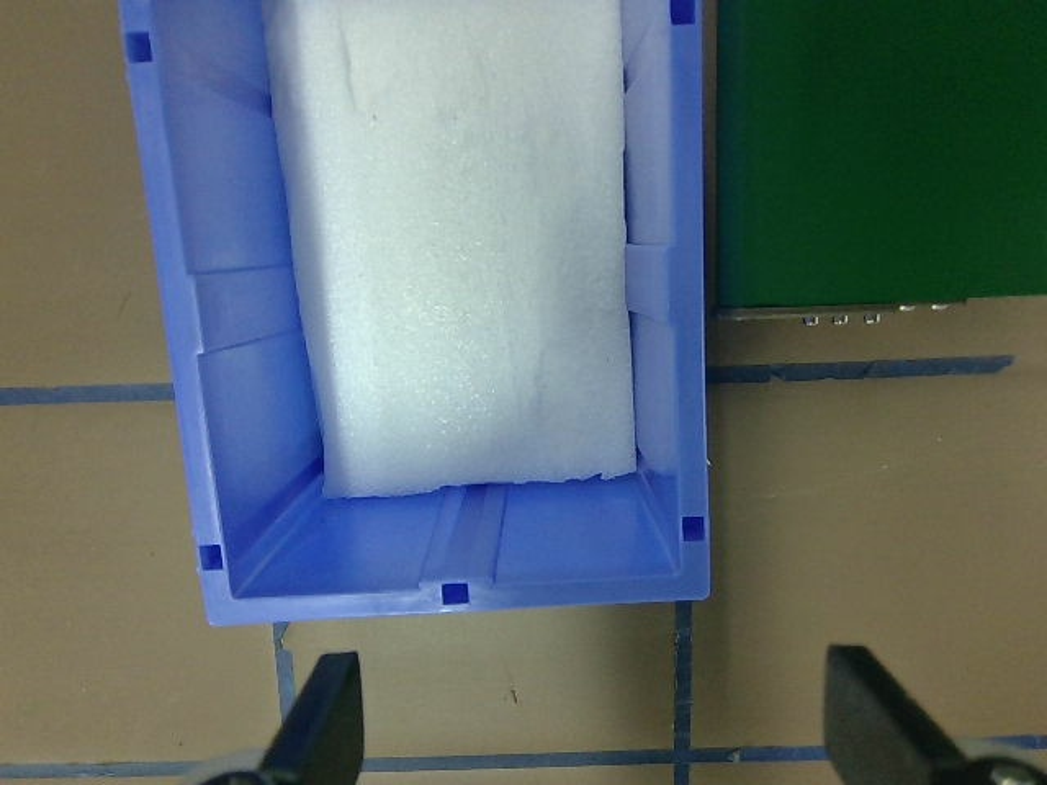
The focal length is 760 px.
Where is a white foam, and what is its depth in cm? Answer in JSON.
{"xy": [452, 130], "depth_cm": 37.5}
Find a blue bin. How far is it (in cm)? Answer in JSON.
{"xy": [288, 555], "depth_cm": 35.0}
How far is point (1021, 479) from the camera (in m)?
0.447
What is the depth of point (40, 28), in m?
0.386
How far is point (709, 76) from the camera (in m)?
0.384
